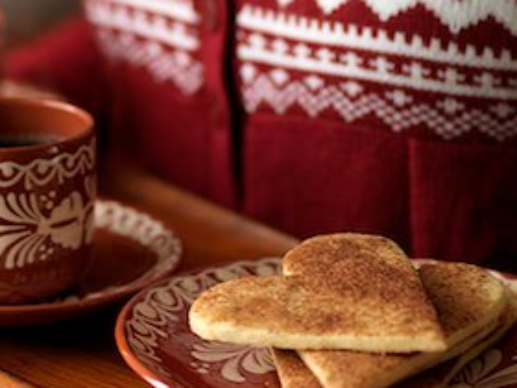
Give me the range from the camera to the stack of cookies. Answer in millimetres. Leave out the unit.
778
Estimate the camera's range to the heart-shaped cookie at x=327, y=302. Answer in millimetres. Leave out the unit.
793
